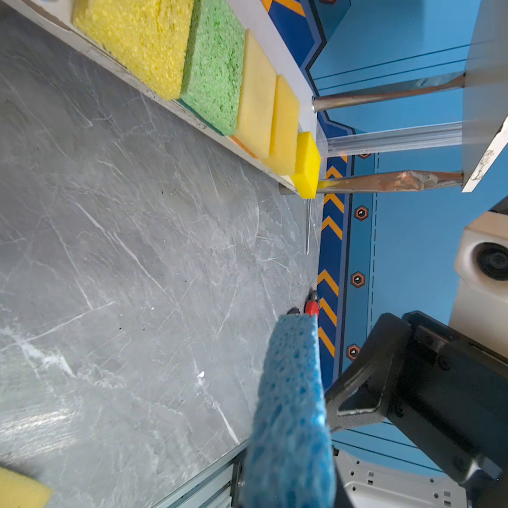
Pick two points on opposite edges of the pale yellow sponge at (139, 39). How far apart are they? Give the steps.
Real size ~ 7.8 cm
Opposite edges: (83, 31), (186, 46)
Apparent size = sqrt((186 - 83)**2 + (46 - 31)**2) = 104 px
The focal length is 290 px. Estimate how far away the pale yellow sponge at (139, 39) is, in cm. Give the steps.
Depth = focal length * real size / apparent size = 290 * 7.8 / 104 = 21.8 cm
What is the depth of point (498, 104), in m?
0.27
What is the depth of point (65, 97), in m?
0.23
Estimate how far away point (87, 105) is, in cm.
25.0
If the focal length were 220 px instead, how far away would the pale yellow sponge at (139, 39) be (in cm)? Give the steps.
Depth = focal length * real size / apparent size = 220 * 7.8 / 104 = 16.5 cm
